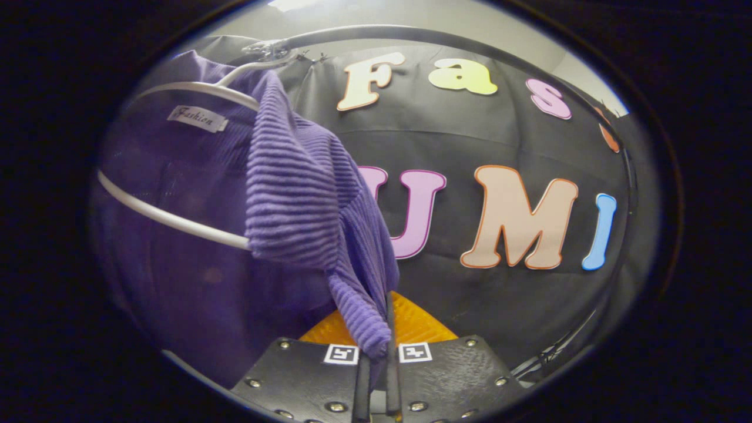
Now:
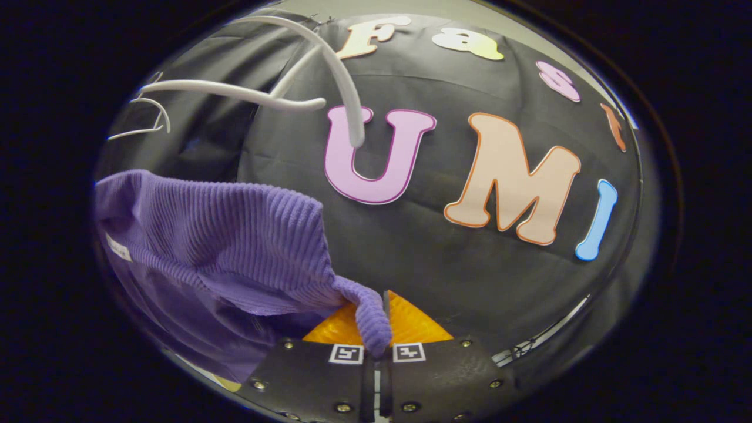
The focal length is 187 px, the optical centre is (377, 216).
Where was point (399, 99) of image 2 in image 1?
[409, 158]
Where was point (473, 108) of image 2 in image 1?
[477, 160]
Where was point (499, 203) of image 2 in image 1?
[507, 244]
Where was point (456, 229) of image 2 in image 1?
[472, 270]
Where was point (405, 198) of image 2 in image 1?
[425, 251]
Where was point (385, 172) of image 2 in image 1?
[405, 230]
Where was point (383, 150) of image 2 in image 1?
[401, 210]
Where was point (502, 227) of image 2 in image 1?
[511, 263]
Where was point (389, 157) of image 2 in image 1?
[407, 217]
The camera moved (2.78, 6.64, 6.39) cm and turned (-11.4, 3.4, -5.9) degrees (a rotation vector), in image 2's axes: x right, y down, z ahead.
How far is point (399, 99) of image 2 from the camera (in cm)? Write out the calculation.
In image 1: (409, 158)
Lens distortion: too large to triangulate
Estimated depth ≈ 37.7 cm
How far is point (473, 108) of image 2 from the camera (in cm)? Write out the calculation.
In image 1: (477, 160)
Lens distortion: too large to triangulate
Estimated depth ≈ 32.0 cm
